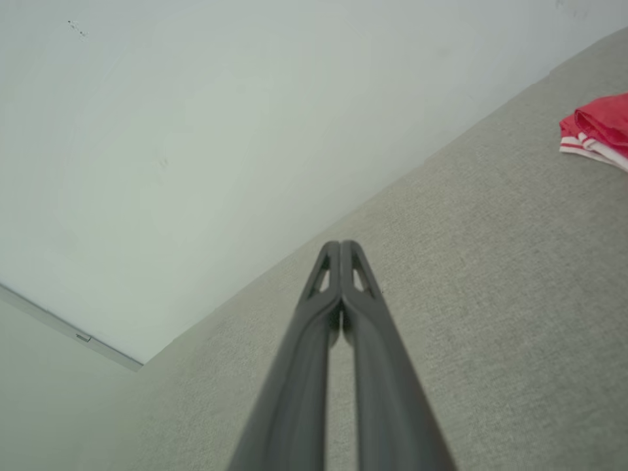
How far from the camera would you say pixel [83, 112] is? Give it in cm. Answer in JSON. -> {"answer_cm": 63.7}
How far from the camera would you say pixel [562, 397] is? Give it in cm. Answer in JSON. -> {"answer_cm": 14.3}
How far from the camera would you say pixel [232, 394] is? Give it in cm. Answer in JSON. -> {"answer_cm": 33.9}
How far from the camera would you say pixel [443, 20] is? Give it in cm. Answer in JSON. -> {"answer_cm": 48.8}
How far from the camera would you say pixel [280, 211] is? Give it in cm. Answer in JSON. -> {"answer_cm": 71.1}
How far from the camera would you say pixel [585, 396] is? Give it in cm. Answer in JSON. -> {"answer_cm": 13.7}
